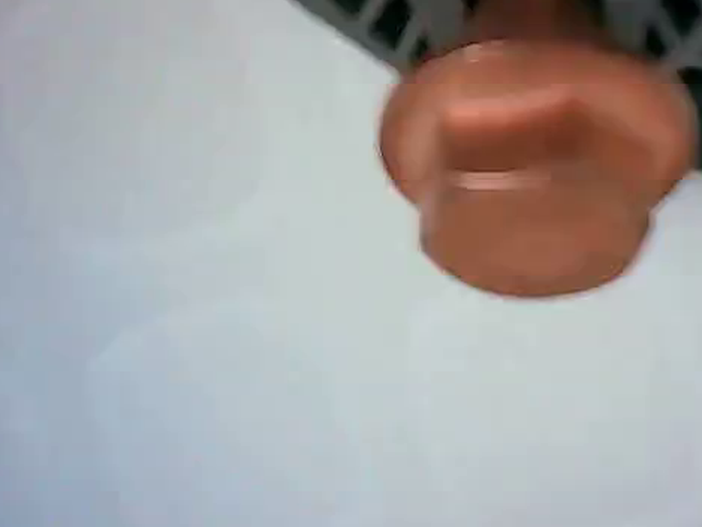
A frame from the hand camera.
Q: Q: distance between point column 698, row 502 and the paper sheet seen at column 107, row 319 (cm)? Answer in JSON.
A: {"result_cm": 24.0}
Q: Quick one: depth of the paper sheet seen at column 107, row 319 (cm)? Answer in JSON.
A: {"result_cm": 23.4}
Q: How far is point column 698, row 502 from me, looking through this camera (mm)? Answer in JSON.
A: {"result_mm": 283}
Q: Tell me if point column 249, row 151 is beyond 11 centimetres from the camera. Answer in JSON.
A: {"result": true}
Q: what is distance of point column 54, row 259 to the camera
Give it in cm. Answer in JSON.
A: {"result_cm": 23.1}
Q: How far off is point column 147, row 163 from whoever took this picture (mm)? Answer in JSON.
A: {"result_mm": 239}
